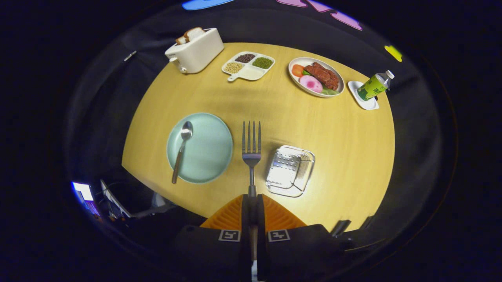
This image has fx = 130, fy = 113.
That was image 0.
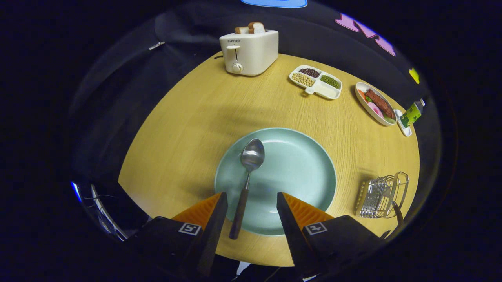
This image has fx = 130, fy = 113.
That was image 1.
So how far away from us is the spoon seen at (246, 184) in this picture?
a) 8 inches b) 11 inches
a) 8 inches

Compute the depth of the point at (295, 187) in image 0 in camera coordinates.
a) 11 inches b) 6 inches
a) 11 inches

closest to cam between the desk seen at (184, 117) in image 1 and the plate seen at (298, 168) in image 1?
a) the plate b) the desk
a) the plate

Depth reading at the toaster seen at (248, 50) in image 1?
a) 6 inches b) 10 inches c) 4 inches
b) 10 inches

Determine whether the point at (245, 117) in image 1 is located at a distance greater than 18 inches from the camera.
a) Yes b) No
b) No

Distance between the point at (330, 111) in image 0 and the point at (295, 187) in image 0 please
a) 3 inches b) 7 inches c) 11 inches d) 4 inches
c) 11 inches

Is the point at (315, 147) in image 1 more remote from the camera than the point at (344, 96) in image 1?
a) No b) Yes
a) No

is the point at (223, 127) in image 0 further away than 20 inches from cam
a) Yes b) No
b) No

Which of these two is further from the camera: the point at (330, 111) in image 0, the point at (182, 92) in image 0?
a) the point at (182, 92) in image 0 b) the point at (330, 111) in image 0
a) the point at (182, 92) in image 0

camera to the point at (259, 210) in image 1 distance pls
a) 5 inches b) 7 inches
b) 7 inches

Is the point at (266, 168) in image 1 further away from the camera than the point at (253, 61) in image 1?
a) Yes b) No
b) No

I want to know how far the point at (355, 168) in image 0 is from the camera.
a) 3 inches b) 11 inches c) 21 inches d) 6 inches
b) 11 inches

